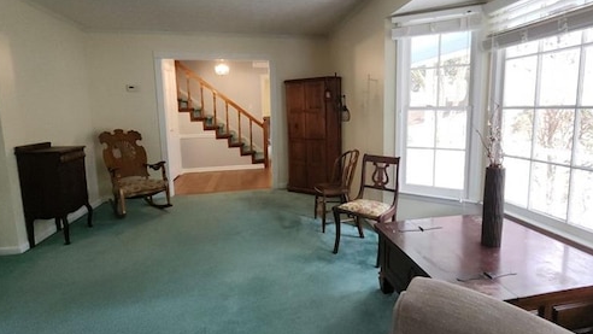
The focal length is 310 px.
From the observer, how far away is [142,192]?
3740 mm

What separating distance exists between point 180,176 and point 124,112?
2.01 m

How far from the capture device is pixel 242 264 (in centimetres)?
260

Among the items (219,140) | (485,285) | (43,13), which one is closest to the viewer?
(485,285)

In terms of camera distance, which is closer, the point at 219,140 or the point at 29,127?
the point at 29,127

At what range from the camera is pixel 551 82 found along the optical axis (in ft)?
6.52

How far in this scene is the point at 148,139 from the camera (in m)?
4.59

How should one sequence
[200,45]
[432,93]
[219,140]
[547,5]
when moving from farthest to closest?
[219,140] > [200,45] > [432,93] > [547,5]

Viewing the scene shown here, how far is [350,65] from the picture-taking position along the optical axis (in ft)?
12.5

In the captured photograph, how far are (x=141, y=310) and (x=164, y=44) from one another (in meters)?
3.62

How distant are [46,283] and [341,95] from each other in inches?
136

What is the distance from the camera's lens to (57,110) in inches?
141

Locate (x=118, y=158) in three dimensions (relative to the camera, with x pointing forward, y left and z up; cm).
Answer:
(418, 228, 12)

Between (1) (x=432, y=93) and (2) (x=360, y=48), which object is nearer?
(1) (x=432, y=93)

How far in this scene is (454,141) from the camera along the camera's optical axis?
9.02ft

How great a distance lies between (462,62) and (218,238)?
2774 millimetres

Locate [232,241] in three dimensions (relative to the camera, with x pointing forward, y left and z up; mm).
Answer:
(3058, 604, -703)

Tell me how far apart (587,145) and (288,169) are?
367 centimetres

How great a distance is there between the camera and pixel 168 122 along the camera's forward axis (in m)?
4.83

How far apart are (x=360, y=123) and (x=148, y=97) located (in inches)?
118

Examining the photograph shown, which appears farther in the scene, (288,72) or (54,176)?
(288,72)

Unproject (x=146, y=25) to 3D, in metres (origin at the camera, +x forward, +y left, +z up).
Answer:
(4.06, 1.92, 1.83)

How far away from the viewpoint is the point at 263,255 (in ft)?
9.02
